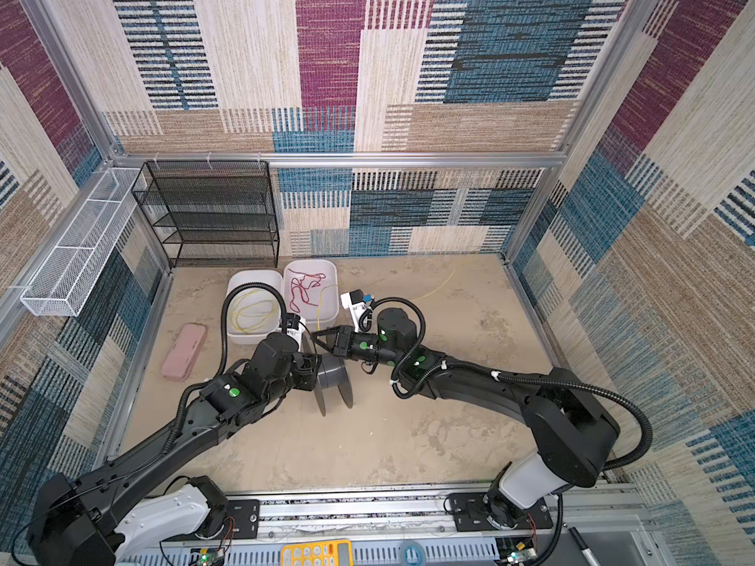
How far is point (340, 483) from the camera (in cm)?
78.8
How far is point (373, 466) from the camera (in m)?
0.810
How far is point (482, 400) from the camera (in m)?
0.556
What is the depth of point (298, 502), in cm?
77.5
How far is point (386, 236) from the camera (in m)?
1.224
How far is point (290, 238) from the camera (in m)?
1.209
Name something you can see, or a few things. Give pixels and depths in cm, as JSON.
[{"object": "pink eraser block", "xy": [180, 361], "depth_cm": 95.5}]
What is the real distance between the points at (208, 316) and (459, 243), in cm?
87.7
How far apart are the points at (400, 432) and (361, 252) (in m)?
0.638
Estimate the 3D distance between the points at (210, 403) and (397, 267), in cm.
85.2
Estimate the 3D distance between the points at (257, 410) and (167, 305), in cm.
70.2
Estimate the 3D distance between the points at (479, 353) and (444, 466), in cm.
34.1
